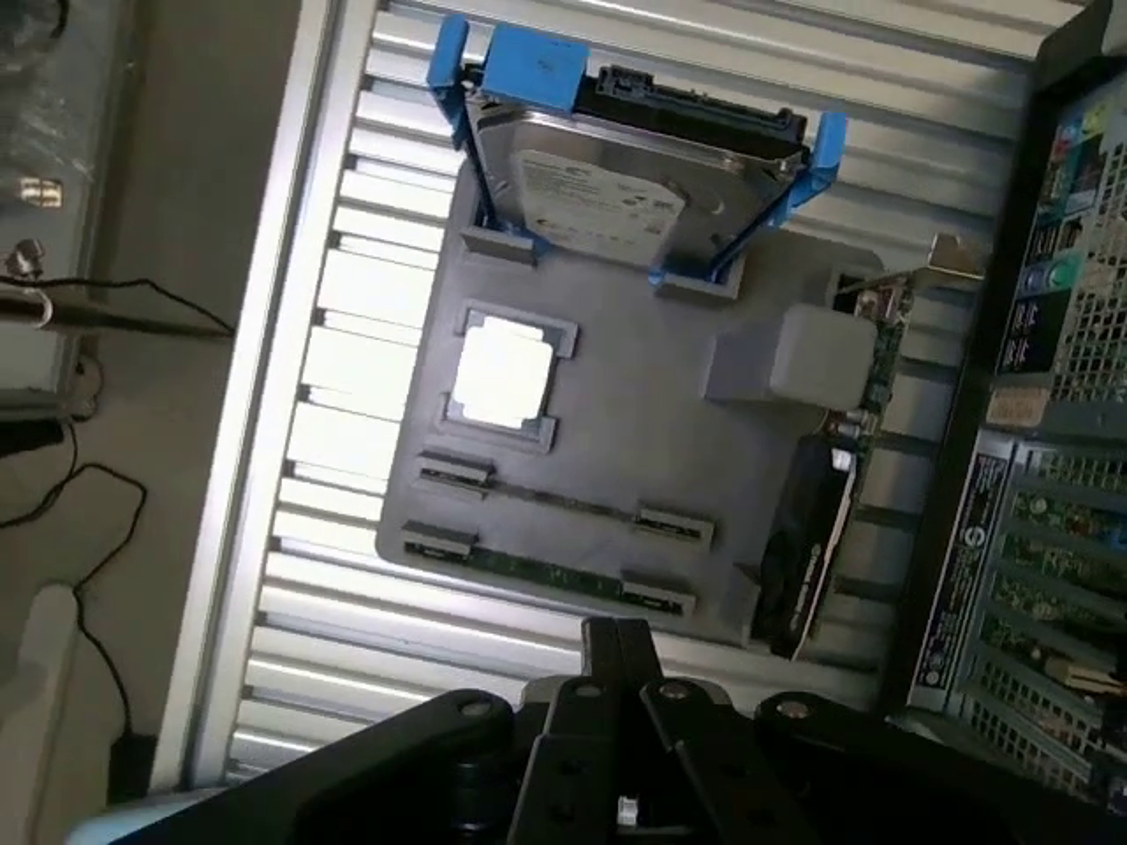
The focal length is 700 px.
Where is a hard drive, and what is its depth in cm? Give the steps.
Position in the image: (611, 166)
Endpoints: (448, 116), (789, 209)
Span in the image = sqrt((789 - 448)^2 + (209 - 116)^2) = 353 px
Actual span ≈ 11.1 cm
Distance from the camera = focal length * actual span / span in the image = 700 * 11.1 / 353 = 22.0 cm
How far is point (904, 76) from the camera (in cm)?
34.8
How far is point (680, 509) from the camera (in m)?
0.347
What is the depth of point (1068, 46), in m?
0.314
